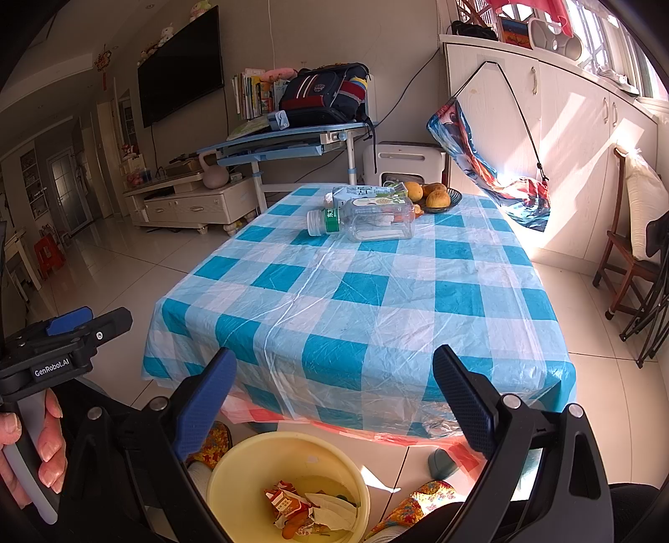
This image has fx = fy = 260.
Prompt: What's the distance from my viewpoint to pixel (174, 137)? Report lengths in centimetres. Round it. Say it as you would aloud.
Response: one hundred sixty-eight centimetres

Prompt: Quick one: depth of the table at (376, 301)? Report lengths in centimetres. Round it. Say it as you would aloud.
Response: twenty-seven centimetres

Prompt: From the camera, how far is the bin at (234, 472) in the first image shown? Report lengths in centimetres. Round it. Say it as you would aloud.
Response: twenty-nine centimetres

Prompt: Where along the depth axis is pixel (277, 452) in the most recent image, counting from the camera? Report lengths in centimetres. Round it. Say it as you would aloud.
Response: thirty-four centimetres

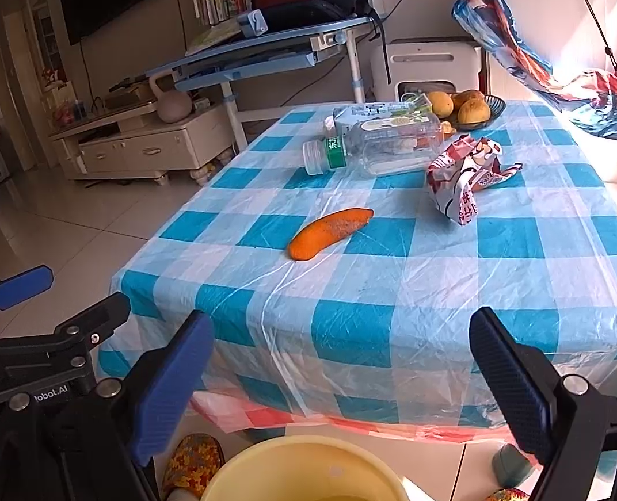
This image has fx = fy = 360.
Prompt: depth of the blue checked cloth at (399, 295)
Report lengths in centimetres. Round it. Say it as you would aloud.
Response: twenty-four centimetres

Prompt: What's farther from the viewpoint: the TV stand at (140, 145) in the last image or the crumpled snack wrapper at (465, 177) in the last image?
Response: the TV stand

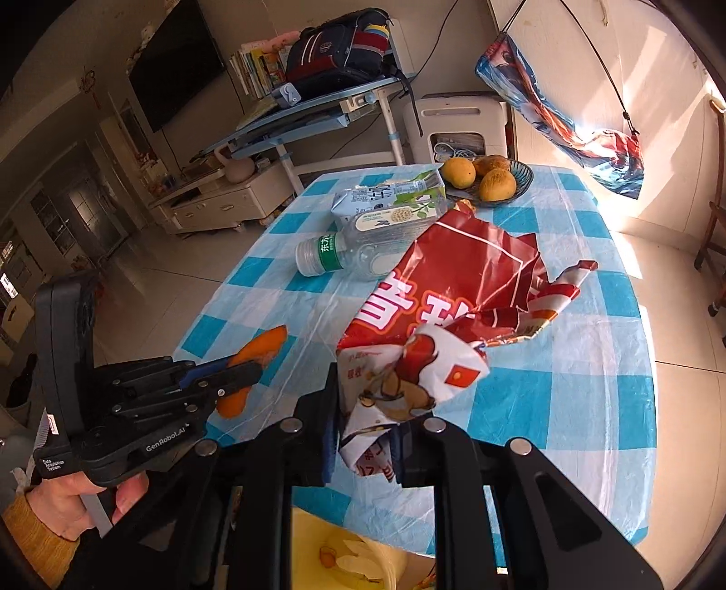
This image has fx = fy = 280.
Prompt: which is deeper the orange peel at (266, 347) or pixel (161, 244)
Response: pixel (161, 244)

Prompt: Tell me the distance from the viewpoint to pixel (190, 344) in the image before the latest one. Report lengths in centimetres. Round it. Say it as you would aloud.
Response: ten centimetres

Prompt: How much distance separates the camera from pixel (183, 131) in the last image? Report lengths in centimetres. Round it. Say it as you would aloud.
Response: one hundred fifty-five centimetres

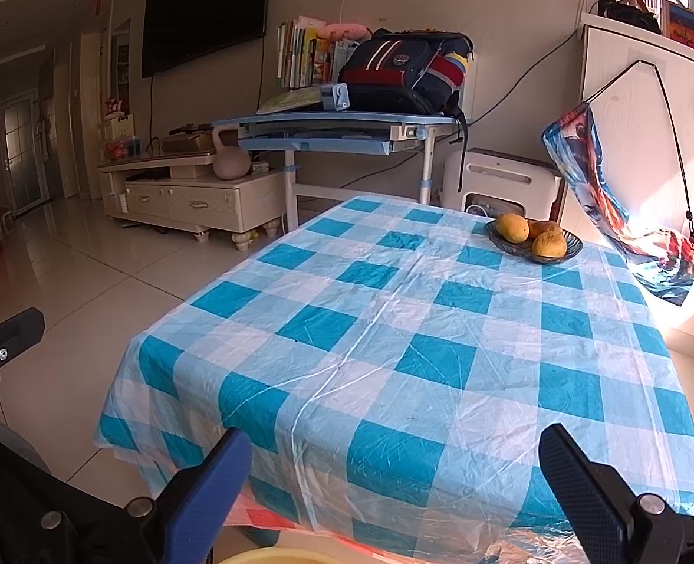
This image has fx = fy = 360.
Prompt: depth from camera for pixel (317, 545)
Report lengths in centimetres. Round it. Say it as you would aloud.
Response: forty-nine centimetres

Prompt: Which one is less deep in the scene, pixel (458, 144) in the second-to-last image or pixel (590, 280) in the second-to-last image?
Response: pixel (590, 280) in the second-to-last image

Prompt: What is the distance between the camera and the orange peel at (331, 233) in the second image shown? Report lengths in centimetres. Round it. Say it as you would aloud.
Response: thirty-one centimetres

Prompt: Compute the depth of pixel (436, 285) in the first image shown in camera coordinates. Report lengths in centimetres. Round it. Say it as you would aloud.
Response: twenty-eight centimetres

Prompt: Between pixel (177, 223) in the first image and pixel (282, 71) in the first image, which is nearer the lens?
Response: pixel (282, 71) in the first image

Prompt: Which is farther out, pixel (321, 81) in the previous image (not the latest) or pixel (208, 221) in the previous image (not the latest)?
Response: pixel (208, 221) in the previous image (not the latest)

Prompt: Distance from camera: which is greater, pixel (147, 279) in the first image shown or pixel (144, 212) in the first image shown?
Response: pixel (144, 212) in the first image shown

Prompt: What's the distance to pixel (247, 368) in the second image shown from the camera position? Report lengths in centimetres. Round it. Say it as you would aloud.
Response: thirty-one centimetres

